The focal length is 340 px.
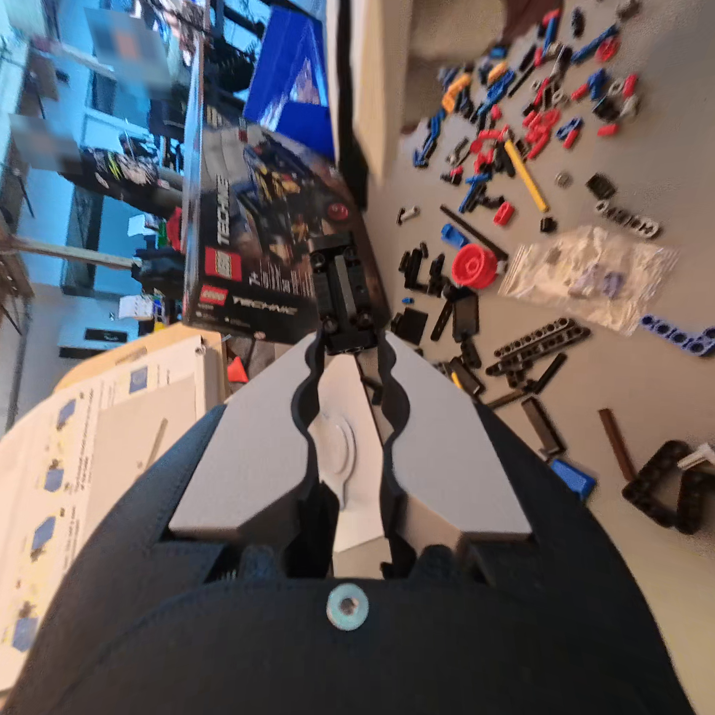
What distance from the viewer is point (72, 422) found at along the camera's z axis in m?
0.372

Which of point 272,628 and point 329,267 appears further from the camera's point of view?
point 329,267

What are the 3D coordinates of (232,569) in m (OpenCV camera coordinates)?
(-0.023, 0.039, 0.061)

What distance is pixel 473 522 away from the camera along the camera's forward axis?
64 mm

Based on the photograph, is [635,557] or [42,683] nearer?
[42,683]

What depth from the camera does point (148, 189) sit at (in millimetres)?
2772

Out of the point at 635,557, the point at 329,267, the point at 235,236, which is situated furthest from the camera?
the point at 235,236

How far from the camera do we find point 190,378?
0.356 meters

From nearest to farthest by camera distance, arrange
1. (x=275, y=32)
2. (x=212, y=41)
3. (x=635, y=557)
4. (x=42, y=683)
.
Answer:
(x=42, y=683) → (x=635, y=557) → (x=275, y=32) → (x=212, y=41)

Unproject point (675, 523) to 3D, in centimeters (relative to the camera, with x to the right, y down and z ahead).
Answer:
(15.3, 8.0, 16.3)

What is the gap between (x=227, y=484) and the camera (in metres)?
0.070

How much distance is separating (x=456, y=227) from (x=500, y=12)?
0.569ft

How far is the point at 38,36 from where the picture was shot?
4904mm

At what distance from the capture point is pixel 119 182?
2574mm

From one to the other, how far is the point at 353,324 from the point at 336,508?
20.7 centimetres

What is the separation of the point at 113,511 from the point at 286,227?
0.330 m

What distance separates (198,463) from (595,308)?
0.745 feet

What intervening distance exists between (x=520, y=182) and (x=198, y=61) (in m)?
2.913

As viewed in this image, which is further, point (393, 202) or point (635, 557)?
point (393, 202)

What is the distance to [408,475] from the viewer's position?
7.3 cm

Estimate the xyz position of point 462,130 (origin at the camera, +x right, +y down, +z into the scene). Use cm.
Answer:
(9.2, -20.2, 31.3)

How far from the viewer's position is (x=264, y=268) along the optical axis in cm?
30.9

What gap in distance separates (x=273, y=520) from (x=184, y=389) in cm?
33.1
